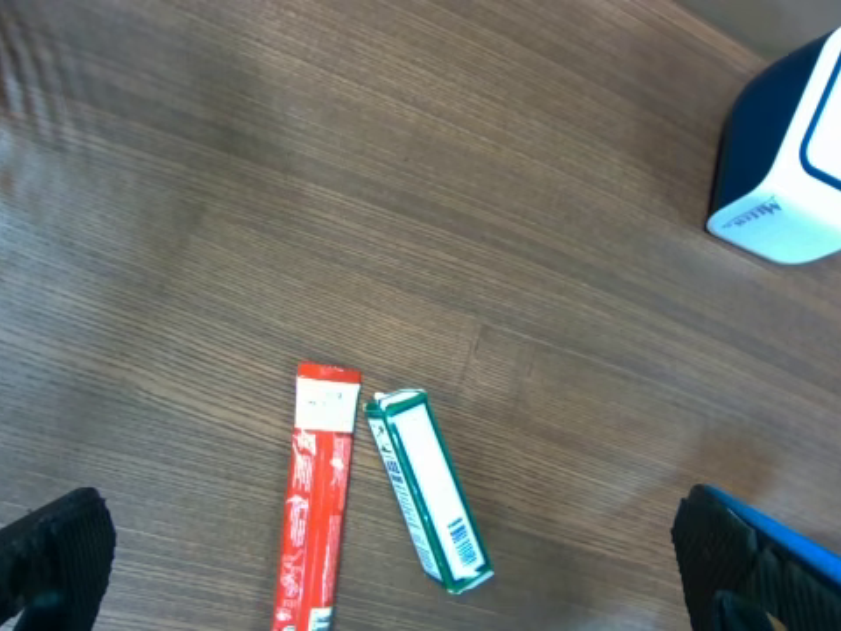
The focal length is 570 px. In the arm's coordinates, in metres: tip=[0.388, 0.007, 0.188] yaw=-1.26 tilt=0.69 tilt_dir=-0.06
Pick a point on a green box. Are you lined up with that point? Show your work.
Green box: pixel (402, 419)
Going straight down, the gripper lands at: (279, 451)
Gap right in the image ≈ 0.054 m
Gap up in the image ≈ 0.016 m
Image right, in the arm's axes = (cos(yaw), sin(yaw)) = (cos(-1.26), sin(-1.26)) = (0.306, -0.952)
Image up, in the arm's axes = (-sin(yaw), cos(yaw)) = (0.952, 0.306)
Move = gap right × image right + gap up × image up = 0.054 × (0.306, -0.952) + 0.016 × (0.952, 0.306) = (0.032, -0.047) m
Target = tip + move = (0.388, 0.007) + (0.032, -0.047) = (0.420, -0.040) m
Length of the move = √(0.032² + (-0.047)²) = 0.057 m
Lined up (within 0.02 m)? 0.057 ≥ 0.02, so no
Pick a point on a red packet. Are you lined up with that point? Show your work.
Red packet: pixel (328, 384)
Going straight down, the gripper lands at: (279, 451)
Gap right in the image ≈ 0.022 m
Gap up in the image ≈ 0.034 m
Image right, in the arm's axes = (cos(yaw), sin(yaw)) = (cos(-1.26), sin(-1.26)) = (0.306, -0.952)
Image up, in the arm's axes = (-sin(yaw), cos(yaw)) = (0.952, 0.306)
Move = gap right × image right + gap up × image up = 0.022 × (0.306, -0.952) + 0.034 × (0.952, 0.306) = (0.039, -0.011) m
Target = tip + move = (0.388, 0.007) + (0.039, -0.011) = (0.427, -0.004) m
Length of the move = √(0.039² + (-0.011)²) = 0.041 m
Lined up (within 0.02 m)? 0.041 ≥ 0.02, so no
